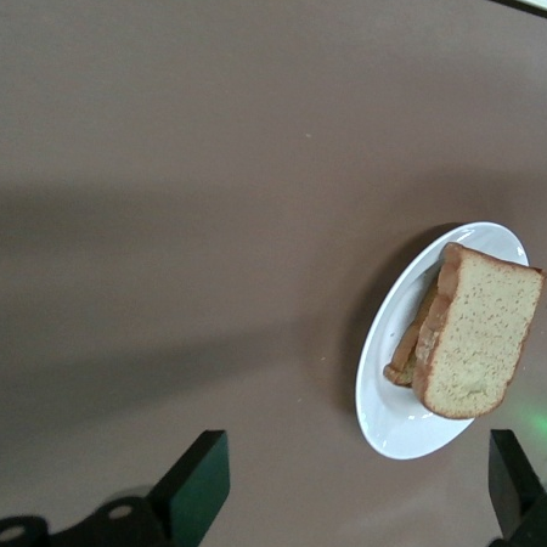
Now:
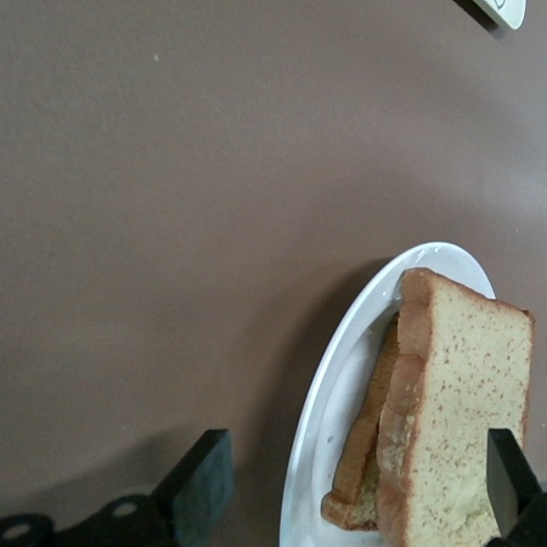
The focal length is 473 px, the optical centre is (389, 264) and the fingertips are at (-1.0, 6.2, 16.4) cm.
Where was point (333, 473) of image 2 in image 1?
[392, 353]
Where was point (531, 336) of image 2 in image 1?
[541, 287]
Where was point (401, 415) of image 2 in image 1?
[432, 330]
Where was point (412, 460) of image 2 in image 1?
[434, 356]
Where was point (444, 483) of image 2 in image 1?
[454, 371]
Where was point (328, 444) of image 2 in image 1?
[391, 337]
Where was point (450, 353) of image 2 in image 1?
[469, 297]
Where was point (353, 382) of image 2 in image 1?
[410, 303]
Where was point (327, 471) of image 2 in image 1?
[389, 351]
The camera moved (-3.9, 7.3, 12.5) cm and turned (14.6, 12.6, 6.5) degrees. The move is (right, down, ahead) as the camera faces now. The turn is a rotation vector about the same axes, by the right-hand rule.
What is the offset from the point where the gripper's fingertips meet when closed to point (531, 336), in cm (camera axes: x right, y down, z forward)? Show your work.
In image 1: (541, 287)
Lens distortion: small
Without the rotation = (541, 287) rotated by (-14.6, -12.6, -6.5) degrees = (444, 396)
Parallax in x = 444 − 531 = -87 px
Pixels from centre = 444 − 389 = 55 px
Depth = (focal length × move right − pixels from centre × move ahead) ÷ parallax = (473 × (-3.9) − 55 × 12.5) ÷ (-87) = (-1844.7 − 687.5) ÷ (-87) = -2532.2 ÷ (-87) = 29.1 cm
Right of the camera = (x − centre x) × depth ÷ focal length = (531 − 389) × 29.1 ÷ 473 = 8.7 cm
Down from the camera = (y − centre y) × depth ÷ focal length = (336 − 264) × 29.1 ÷ 473 = 4.4 cm
From the fingertips = (right, down, depth) − fingertips = (8.7, 4.4, 29.1) − (-1.0, 6.2, 16.4) = (9.7, -1.8, 12.7) cm
Between the fingers? no
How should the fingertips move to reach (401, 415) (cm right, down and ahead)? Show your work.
In image 1: (432, 330)
Lens distortion: small
Without the rotation = (432, 330) rotated by (-14.6, -12.6, -6.5) degrees = (342, 461)
Parallax in x = 342 − 401 = -59 px
Pixels from centre = 342 − 389 = -47 px
Depth = (focal length × move right − pixels from centre × move ahead) ÷ parallax = (473 × (-3.9) − (-47) × 12.5) ÷ (-59) = (-1844.7 − (-587.5)) ÷ (-59) = -1257.2 ÷ (-59) = 21.3 cm
Right of the camera = (x − centre x) × depth ÷ focal length = (401 − 389) × 21.3 ÷ 473 = 0.5 cm
Down from the camera = (y − centre y) × depth ÷ focal length = (415 − 264) × 21.3 ÷ 473 = 6.8 cm
From the fingertips = (right, down, depth) − fingertips = (0.5, 6.8, 21.3) − (-1.0, 6.2, 16.4) = (1.5, 0.6, 4.9) cm
Between the fingers? no
